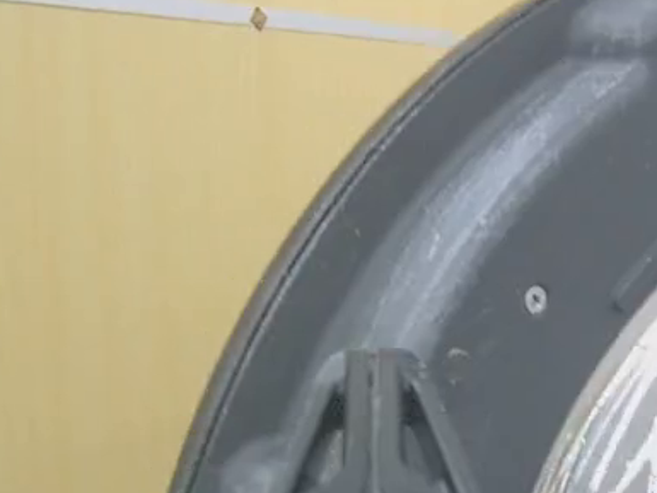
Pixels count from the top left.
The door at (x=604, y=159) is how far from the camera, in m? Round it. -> About 0.23 meters.
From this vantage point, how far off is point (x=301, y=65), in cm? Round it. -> About 86 centimeters from the camera.
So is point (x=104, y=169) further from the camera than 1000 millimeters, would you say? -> no
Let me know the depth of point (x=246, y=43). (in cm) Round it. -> 81 centimeters.
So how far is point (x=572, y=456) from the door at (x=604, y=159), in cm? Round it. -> The distance is about 8 centimeters.
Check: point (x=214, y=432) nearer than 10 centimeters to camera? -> no
